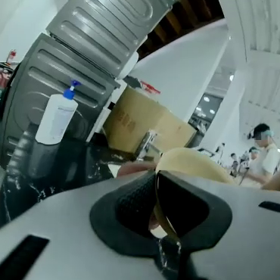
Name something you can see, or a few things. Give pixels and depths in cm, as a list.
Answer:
- ribbed metal panel (102, 30): 42.8 cm

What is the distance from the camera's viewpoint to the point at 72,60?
0.456 metres

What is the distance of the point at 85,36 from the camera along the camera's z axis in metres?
0.413

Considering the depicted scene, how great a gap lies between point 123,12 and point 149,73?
1.517 m

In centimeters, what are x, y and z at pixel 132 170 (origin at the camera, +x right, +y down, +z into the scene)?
(-1.2, 5.2, 19.6)

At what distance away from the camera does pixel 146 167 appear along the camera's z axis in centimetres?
20.1

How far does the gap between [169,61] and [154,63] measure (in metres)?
0.386

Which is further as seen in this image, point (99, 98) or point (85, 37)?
point (99, 98)

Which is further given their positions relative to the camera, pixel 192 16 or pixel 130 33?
pixel 192 16

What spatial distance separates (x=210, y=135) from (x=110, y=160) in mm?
1784

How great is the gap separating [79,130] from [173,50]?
1921 mm

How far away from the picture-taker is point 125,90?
980 mm

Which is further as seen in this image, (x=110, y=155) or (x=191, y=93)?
(x=191, y=93)

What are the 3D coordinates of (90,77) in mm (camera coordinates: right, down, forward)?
(-283, -331, 552)

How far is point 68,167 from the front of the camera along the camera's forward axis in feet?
0.970

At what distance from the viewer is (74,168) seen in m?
0.305

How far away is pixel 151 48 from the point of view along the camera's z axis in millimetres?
1632

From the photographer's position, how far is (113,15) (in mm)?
397
